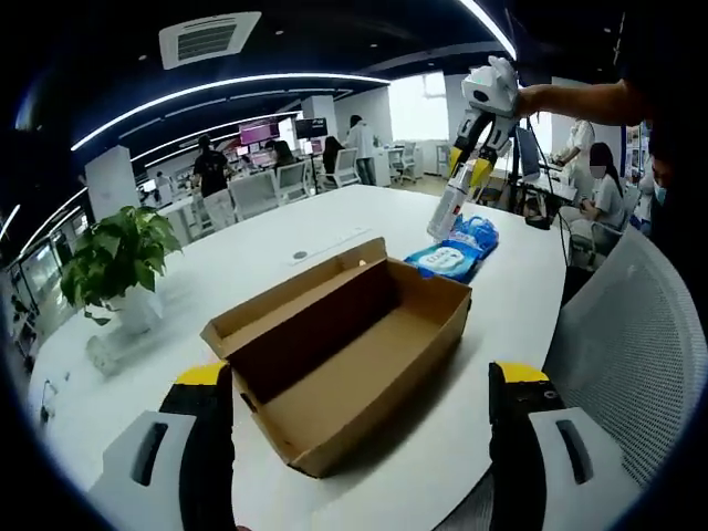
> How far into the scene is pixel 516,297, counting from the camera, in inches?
Pixel 516,297 sits about 14.9 in away.
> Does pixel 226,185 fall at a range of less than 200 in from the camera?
Yes.
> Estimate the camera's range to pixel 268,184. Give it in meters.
2.063 m.
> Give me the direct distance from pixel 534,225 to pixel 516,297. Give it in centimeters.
43.8 cm
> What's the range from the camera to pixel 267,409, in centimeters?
24.4 cm.
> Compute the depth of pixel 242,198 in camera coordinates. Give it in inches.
It's about 79.6 in away.
